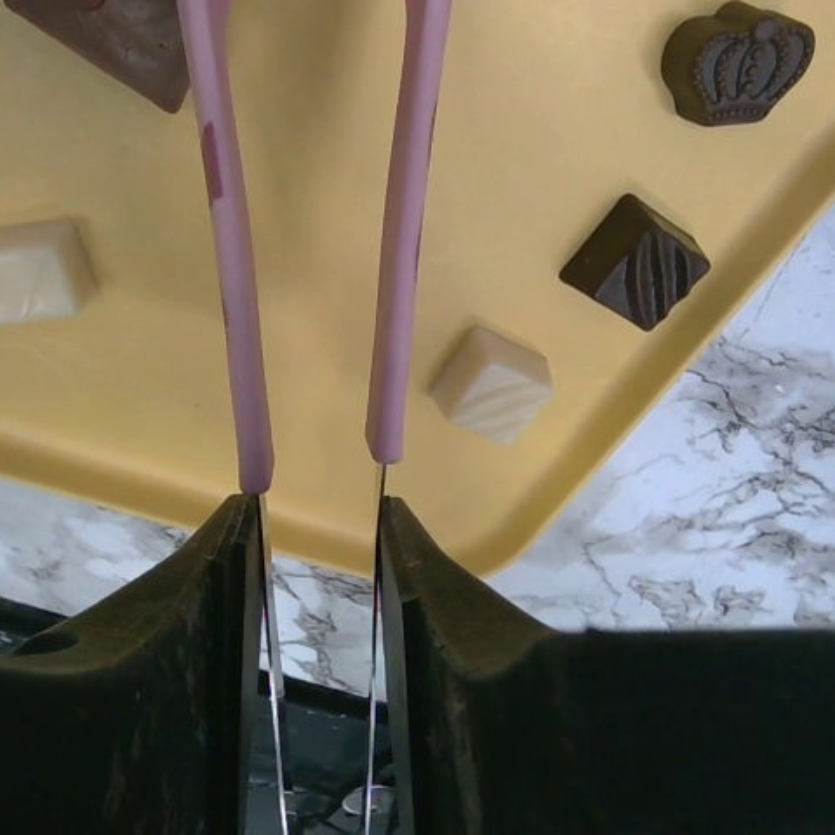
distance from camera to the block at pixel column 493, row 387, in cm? 18.8 cm
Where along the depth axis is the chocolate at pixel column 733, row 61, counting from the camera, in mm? 143 mm
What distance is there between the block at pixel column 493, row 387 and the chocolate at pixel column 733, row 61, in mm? 91 mm
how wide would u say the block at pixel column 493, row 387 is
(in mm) 29 mm
